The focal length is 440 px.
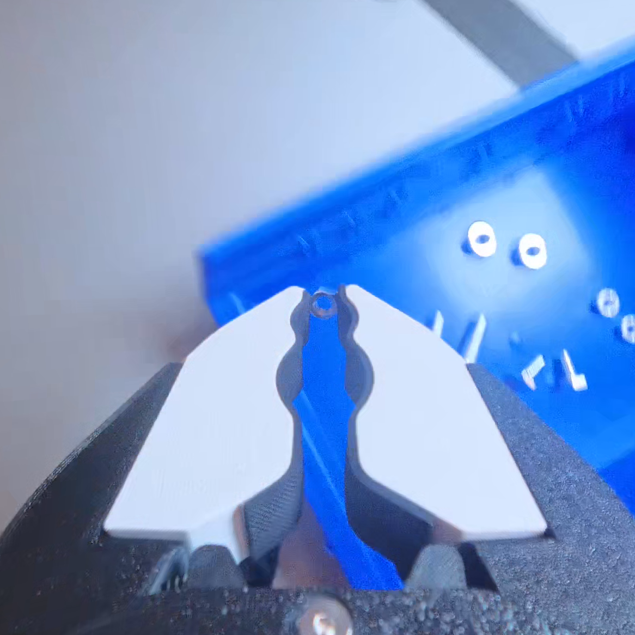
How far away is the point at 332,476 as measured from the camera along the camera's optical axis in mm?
257

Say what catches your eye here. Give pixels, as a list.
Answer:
- small nut [322, 304]

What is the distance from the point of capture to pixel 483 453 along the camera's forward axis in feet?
0.24

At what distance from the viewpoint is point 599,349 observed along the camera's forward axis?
0.882 ft

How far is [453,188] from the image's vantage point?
238 millimetres

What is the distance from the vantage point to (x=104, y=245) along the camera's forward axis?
27.1 cm

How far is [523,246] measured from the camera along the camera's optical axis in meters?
0.27

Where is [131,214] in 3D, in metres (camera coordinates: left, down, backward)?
(0.114, -0.062, -0.273)

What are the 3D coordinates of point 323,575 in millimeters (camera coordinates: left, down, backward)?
(-4, 154, -258)

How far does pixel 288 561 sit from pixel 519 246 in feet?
0.78

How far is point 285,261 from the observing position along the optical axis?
0.696 feet

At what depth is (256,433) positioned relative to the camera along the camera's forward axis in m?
0.08
